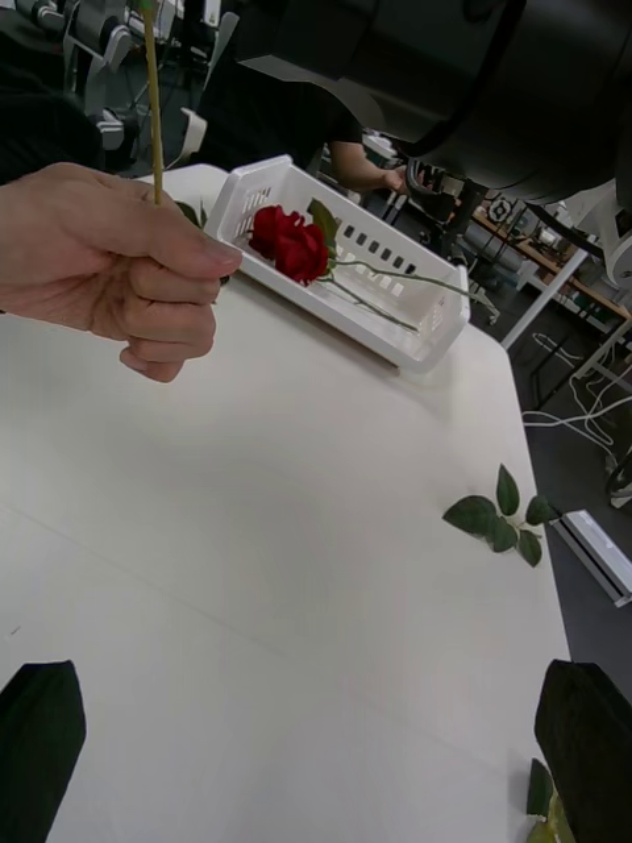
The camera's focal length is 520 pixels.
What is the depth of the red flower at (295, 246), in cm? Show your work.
Actual size: about 12.6 cm
Edge pixels: (254, 220), (326, 266)
Apparent size = sqrt((326 - 254)^2 + (266 - 220)^2) = 85 px
Depth = focal length * actual size / apparent size = 520 * 12.6 / 85 = 77.1 cm
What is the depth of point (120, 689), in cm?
28.3
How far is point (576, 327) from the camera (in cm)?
508.6
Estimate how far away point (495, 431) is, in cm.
75.8
